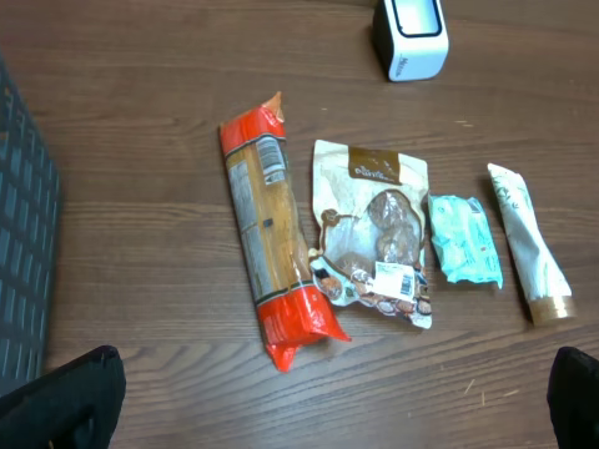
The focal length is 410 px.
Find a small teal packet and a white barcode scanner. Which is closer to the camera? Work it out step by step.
Small teal packet: at (462, 241), depth: about 48.8 cm
White barcode scanner: at (409, 31), depth: about 56.4 cm
Depths: 48.8 < 56.4
Closer to the camera: small teal packet
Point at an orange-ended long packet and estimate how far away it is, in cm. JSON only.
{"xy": [293, 307], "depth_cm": 38.9}
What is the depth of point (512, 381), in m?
0.456
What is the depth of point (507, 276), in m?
0.510
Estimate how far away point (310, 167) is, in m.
0.520
